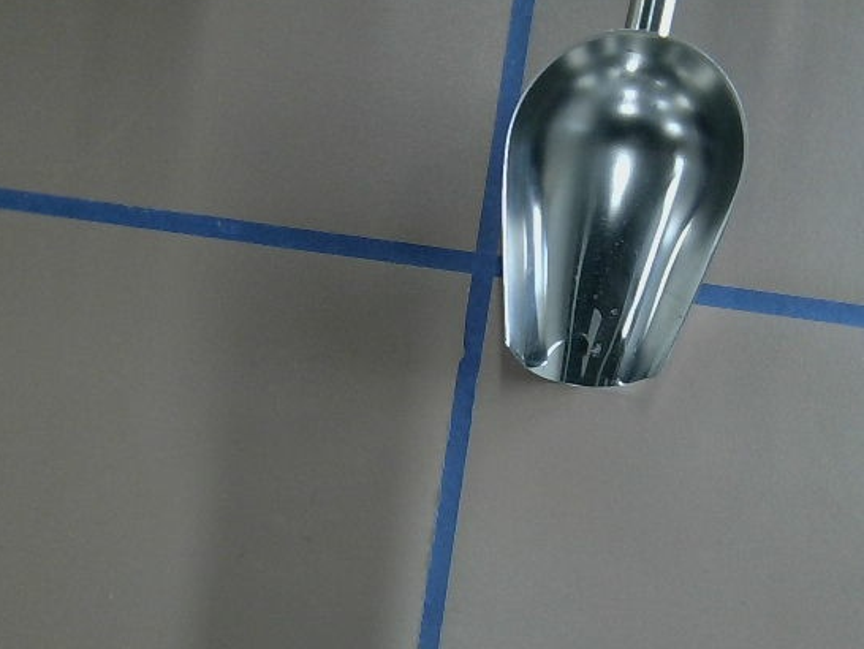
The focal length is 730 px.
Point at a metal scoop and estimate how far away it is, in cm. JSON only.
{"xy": [622, 216], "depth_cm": 31.0}
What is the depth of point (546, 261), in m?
0.319
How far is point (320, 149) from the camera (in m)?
0.347
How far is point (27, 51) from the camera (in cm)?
35.2
